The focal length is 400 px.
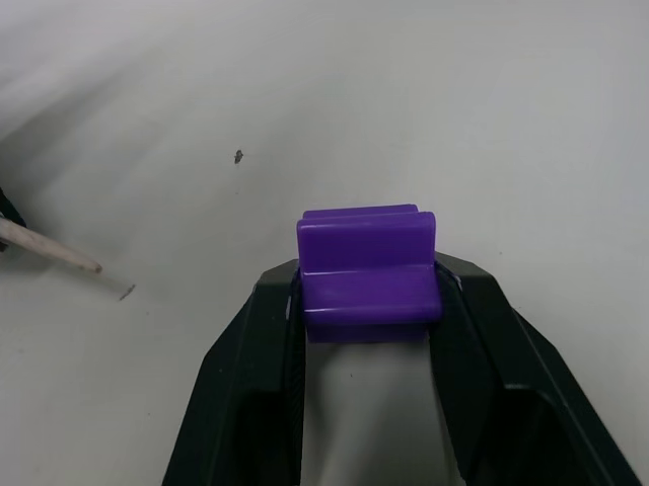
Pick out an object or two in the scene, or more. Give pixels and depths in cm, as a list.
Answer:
- purple block (367, 267): 8.6 cm

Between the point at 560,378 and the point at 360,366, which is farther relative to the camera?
the point at 360,366

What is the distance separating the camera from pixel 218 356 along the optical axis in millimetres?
65

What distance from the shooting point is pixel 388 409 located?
88 millimetres

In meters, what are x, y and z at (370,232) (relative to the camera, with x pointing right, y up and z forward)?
(0.010, 0.002, 0.083)

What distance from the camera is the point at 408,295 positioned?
8.1 centimetres

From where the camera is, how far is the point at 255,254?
115 mm

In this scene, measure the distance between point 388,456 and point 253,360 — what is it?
0.04 meters

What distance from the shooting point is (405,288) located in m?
0.08

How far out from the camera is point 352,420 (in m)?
0.09

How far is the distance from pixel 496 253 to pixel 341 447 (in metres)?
0.06

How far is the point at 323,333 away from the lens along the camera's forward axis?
8.6cm

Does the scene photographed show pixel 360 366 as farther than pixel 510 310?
Yes

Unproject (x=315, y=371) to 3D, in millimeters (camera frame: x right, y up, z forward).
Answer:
(-2, -31, 94)

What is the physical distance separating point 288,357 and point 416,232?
3.8 centimetres

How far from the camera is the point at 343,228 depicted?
0.08 m
